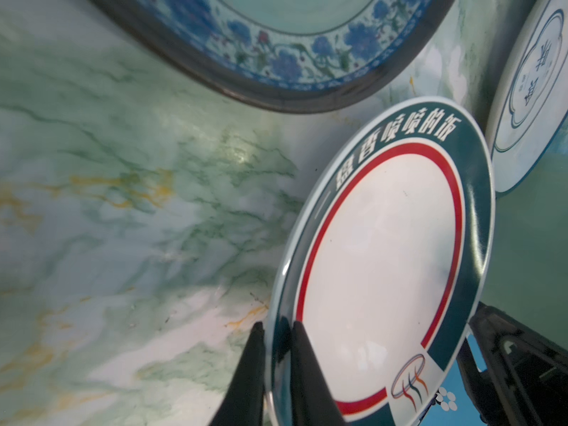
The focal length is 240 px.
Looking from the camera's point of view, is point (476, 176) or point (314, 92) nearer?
point (314, 92)

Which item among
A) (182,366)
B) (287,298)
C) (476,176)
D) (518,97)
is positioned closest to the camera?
(287,298)

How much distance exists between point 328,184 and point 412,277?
0.386 feet

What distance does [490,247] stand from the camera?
170mm

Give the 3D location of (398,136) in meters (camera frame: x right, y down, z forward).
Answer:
(0.050, -0.032, 0.106)

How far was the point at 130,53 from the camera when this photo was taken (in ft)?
0.187

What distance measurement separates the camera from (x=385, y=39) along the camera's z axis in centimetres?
8.6

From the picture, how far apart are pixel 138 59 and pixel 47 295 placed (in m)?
0.069

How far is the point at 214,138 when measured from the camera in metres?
0.078

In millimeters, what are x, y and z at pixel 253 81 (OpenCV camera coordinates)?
(-8, -33, 62)

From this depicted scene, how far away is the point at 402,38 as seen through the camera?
87 millimetres

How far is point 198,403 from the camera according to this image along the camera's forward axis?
129 mm

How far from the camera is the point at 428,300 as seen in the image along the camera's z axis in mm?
178

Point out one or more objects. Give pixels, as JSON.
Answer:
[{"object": "red ring", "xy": [381, 258]}]

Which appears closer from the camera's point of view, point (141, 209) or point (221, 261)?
point (141, 209)

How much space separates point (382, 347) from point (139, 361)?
14.5 cm

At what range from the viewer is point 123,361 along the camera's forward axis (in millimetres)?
93
